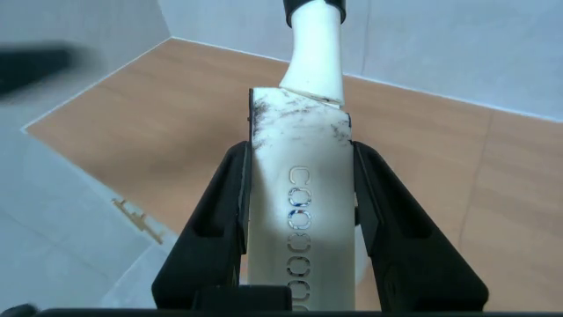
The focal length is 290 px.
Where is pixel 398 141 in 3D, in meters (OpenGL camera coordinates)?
(0.266, 0.039, -0.648)

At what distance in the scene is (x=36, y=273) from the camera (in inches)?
39.22

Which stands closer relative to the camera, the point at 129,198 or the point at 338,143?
the point at 338,143

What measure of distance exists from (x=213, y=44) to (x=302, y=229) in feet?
3.434

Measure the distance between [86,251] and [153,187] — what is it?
0.717 m

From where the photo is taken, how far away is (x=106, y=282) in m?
1.241

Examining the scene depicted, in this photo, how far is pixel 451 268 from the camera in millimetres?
75

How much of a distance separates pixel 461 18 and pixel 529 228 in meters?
0.421

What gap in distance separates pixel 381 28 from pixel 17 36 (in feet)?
3.114

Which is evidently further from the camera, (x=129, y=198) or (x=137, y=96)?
(x=137, y=96)

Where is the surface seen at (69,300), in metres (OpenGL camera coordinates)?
(-0.828, -0.558, -1.125)

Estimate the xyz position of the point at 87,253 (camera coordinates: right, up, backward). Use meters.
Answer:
(-0.755, -0.371, -1.123)

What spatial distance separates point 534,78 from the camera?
58.8cm

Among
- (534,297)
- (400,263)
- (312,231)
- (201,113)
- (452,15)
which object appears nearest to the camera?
(400,263)

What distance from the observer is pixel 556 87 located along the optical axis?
0.579 metres

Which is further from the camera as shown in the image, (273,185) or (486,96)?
(486,96)

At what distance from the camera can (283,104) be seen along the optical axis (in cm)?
13.8

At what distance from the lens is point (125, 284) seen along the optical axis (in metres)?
1.413

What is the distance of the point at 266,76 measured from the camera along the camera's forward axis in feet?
3.035

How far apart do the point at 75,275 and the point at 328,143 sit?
4.447 feet

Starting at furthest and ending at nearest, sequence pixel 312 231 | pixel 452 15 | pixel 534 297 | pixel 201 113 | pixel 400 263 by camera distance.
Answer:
pixel 201 113, pixel 452 15, pixel 534 297, pixel 312 231, pixel 400 263

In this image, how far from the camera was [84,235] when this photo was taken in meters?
1.094

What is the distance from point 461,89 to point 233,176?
74.4 cm
